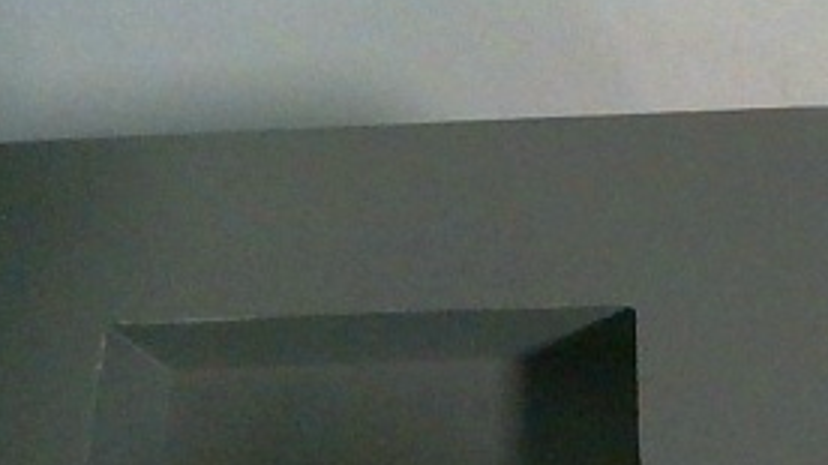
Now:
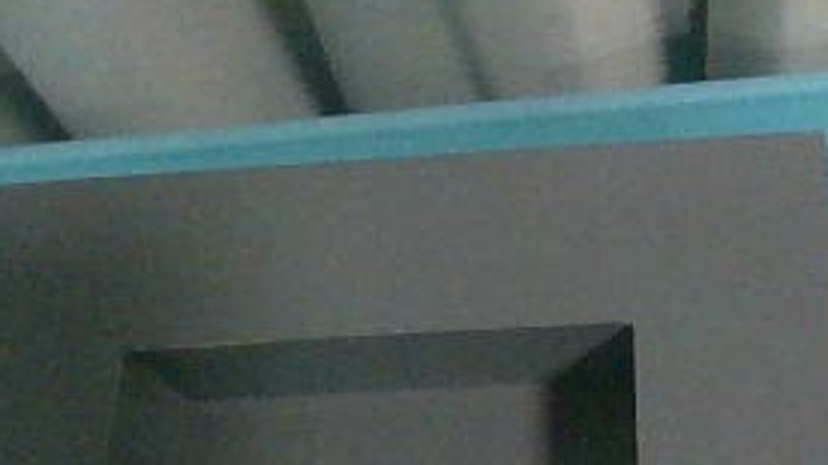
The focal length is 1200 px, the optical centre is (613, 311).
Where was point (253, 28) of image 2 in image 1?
out of view
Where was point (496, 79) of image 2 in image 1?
out of view
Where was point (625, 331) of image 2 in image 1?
moved
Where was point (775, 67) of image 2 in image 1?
out of view
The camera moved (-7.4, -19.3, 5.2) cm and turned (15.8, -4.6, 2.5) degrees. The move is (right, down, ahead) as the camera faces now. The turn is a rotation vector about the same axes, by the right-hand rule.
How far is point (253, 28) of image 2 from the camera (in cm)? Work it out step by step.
Same point in image 1: out of view, so can't triangulate
Depth by eye ≈ 26.3 cm
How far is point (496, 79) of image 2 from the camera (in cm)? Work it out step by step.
Same point in image 1: out of view, so can't triangulate
Depth by eye ≈ 26.2 cm
